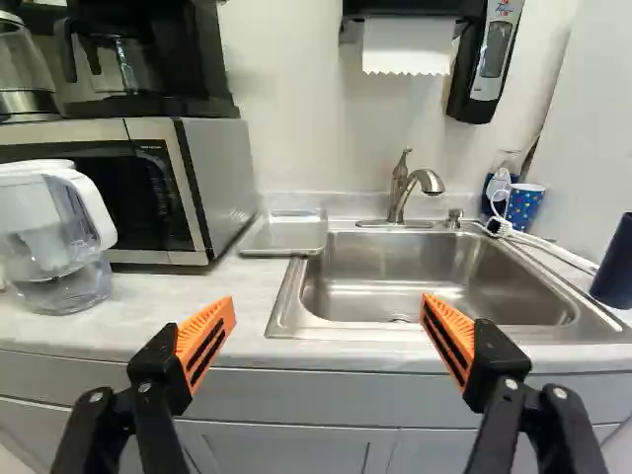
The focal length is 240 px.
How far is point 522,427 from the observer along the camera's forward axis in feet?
0.347

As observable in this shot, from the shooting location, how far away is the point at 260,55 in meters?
0.684

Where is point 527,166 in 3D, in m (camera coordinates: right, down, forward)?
(0.649, -0.255, 0.747)

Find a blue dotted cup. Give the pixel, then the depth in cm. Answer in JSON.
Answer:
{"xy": [524, 205], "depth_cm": 67.7}

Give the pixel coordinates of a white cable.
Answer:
(548, 246)

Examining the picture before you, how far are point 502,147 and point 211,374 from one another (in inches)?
40.00

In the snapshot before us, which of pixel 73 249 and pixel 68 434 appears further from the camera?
pixel 73 249

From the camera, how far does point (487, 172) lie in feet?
2.661

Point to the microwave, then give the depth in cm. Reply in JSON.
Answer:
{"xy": [157, 187], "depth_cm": 44.8}

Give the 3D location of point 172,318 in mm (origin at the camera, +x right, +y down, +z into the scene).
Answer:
(-278, 132, 425)

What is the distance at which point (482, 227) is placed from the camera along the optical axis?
0.786 meters

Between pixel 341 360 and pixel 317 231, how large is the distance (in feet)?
1.528

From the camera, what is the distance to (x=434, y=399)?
0.391 m

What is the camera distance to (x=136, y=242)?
0.503 meters

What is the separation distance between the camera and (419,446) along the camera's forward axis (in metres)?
0.458

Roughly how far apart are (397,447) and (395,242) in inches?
20.62

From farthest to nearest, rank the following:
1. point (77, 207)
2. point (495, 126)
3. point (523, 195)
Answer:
point (495, 126), point (523, 195), point (77, 207)

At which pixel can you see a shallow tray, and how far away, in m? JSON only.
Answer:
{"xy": [283, 235], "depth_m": 0.735}

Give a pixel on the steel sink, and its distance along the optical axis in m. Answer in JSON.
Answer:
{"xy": [434, 276], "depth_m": 0.797}

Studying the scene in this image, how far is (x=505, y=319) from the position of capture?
62.2 cm

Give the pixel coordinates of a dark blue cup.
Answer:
(613,265)

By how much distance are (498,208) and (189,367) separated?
918 mm

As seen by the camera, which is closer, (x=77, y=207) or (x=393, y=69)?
(x=77, y=207)
